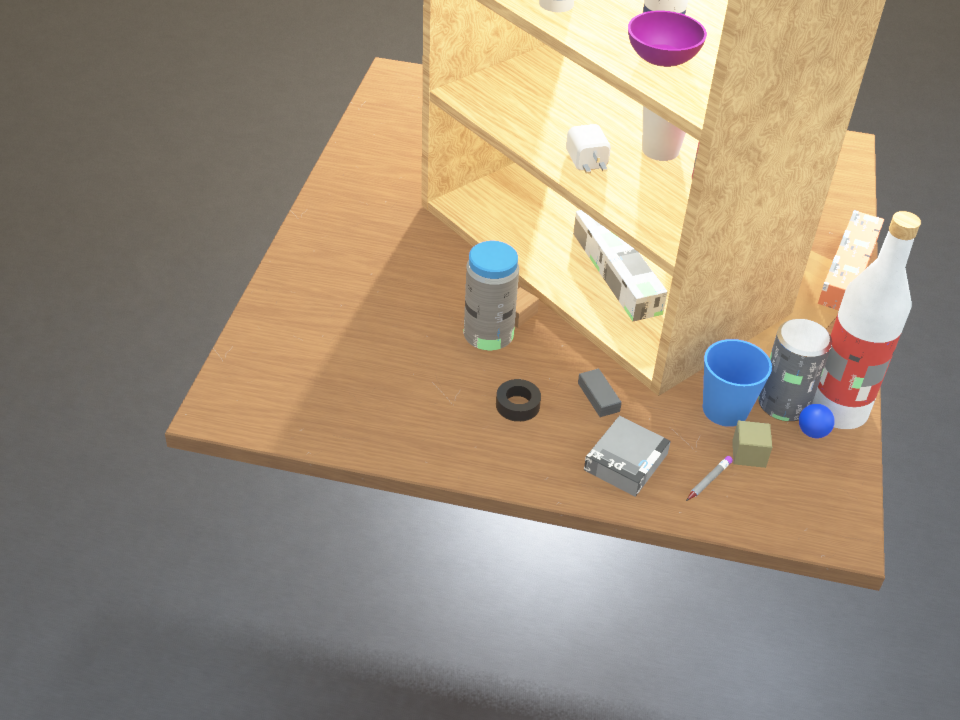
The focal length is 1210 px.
Distance, the box seen at [850, 257] to the block seen at [599, 392]? Give it in metres.
0.45 metres
What distance is the block seen at [599, 392] from the camera at? Give it in metres.
1.52 metres
Calculate the distance from point [493, 308] to the pen seen at [710, 477]. Give it in metres.
0.34 metres
Tell me if the box seen at [850, 257] is beyond 2 metres from the camera. Return a boolean.
false
Compute the depth difference, point [228, 5] minus the pen seen at [710, 477]. Give it in metres.
2.11 metres
